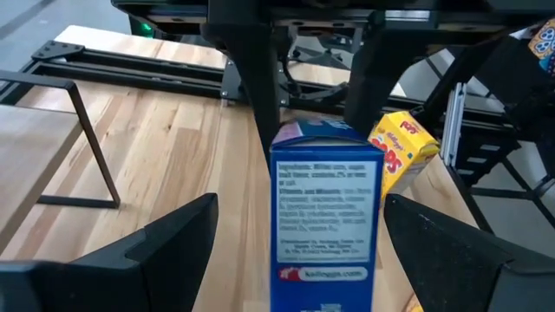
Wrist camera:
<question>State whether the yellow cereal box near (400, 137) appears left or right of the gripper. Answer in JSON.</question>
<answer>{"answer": "right"}</answer>
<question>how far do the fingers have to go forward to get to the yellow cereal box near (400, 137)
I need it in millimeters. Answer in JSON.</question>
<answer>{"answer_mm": 255}</answer>
